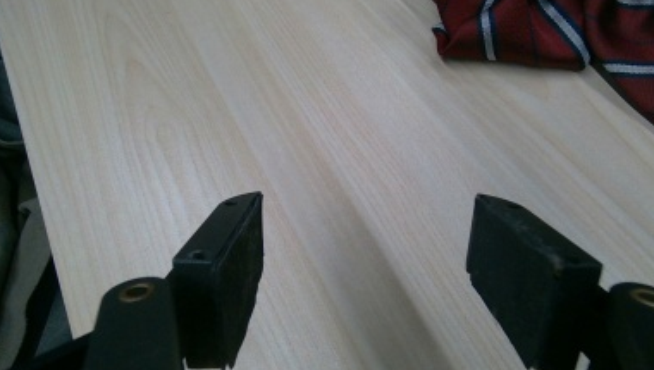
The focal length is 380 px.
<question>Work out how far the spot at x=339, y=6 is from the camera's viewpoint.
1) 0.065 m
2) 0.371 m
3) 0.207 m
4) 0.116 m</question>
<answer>3)</answer>
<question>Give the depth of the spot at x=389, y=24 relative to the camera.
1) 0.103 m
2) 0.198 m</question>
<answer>2)</answer>
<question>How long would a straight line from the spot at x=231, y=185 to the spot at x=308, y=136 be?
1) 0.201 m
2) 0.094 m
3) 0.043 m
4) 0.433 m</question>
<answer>3)</answer>
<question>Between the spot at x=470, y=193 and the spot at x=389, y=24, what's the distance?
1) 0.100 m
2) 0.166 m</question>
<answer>1)</answer>
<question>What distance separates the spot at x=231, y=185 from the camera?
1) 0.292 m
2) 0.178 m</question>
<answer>2)</answer>
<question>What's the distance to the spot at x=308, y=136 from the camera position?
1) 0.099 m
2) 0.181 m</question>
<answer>2)</answer>
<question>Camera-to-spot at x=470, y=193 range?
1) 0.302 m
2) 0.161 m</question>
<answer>2)</answer>
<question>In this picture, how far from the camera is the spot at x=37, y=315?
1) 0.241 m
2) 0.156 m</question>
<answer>1)</answer>
